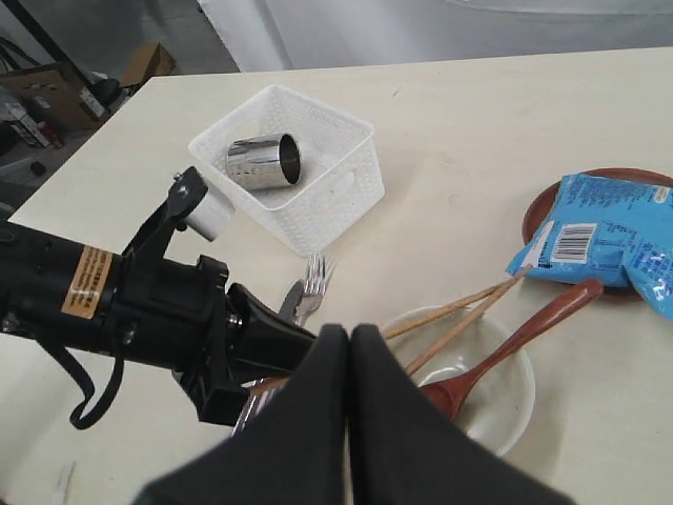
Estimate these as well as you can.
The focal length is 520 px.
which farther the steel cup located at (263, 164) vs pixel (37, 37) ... pixel (37, 37)
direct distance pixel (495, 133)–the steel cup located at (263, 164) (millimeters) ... 276
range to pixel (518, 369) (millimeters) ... 367
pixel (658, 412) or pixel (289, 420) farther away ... pixel (658, 412)
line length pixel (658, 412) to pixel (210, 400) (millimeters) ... 302
